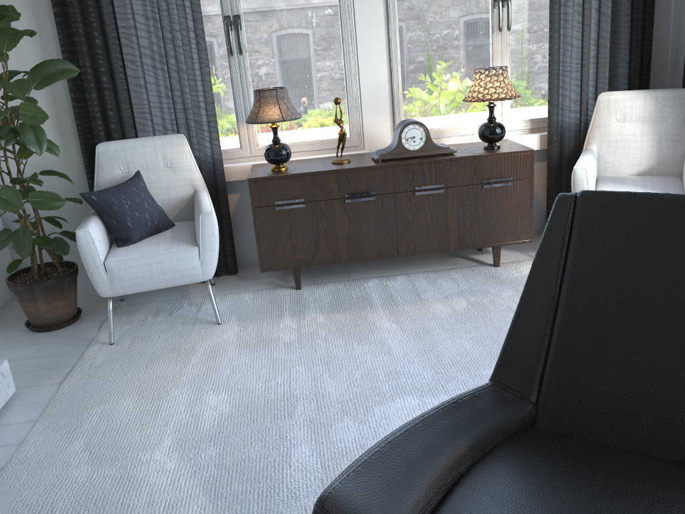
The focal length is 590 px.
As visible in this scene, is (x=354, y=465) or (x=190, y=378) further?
(x=190, y=378)

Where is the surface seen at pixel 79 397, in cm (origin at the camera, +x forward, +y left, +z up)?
(220, 98, -61)

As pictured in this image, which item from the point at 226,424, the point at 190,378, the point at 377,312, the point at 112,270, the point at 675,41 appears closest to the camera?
the point at 226,424

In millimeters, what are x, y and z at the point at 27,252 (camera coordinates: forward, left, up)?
(2580, 1373, -85)

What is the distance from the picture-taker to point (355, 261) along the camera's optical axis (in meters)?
2.98

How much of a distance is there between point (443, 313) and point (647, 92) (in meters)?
1.59

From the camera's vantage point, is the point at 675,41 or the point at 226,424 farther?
the point at 675,41

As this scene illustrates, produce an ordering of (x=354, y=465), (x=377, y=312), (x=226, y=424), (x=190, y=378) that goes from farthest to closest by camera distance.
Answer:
1. (x=377, y=312)
2. (x=190, y=378)
3. (x=226, y=424)
4. (x=354, y=465)

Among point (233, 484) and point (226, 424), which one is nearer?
point (233, 484)

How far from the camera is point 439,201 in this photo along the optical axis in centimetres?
293

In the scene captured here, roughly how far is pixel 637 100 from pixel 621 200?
7.02ft

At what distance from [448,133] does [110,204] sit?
182 centimetres

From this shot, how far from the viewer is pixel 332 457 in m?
1.75

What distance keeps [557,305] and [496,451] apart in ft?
1.08

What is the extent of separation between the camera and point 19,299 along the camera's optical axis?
2.76m

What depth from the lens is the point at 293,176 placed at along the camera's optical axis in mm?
2831

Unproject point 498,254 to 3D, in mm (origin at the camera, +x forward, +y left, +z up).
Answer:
(3063, -807, -111)

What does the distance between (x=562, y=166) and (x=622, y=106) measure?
0.43 meters

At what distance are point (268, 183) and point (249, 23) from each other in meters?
0.91

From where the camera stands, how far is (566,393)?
4.07 feet

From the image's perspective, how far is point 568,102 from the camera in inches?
126

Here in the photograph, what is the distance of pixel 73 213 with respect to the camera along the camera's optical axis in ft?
10.8

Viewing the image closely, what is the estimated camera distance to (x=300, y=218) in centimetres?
289
